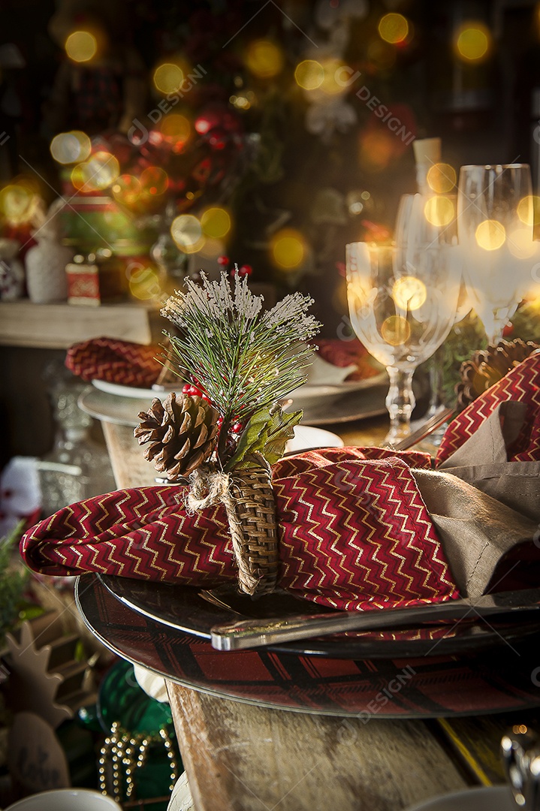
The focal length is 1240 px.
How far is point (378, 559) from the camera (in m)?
0.57
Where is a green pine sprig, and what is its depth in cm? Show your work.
Location: (242, 360)
Opposite edges: (221, 274), (273, 460)
Size in pixels = sqrt((273 - 221)**2 + (460 - 274)**2) = 193 px
Actual size ~ 9.7 cm
Depth = focal length * actual size / size in pixels = 1240 * 9.7 / 193 = 62.3 cm
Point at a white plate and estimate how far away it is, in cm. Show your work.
Location: (312, 414)
Opposite edges: (79, 405), (385, 407)
Size in pixels = sqrt((385 - 79)**2 + (407 - 405)**2) = 306 px
Actual size ~ 23.0 cm
Depth = focal length * actual size / size in pixels = 1240 * 23.0 / 306 = 93.2 cm
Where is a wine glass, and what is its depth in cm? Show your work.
Location: (430, 234)
Opposite edges: (428, 195), (440, 438)
Size in pixels = sqrt((440 - 428)**2 + (438 - 195)**2) = 243 px
Actual size ~ 18.8 cm
Depth = focal length * actual size / size in pixels = 1240 * 18.8 / 243 = 95.9 cm
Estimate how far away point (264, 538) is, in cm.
57.7
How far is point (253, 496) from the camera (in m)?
0.58
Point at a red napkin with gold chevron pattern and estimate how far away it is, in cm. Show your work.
Location: (316, 519)
Opposite edges: (24, 538), (433, 532)
Size in pixels = sqrt((433 - 24)**2 + (538 - 532)**2) = 409 px
Actual size ~ 19.3 cm
Depth = focal length * actual size / size in pixels = 1240 * 19.3 / 409 = 58.5 cm
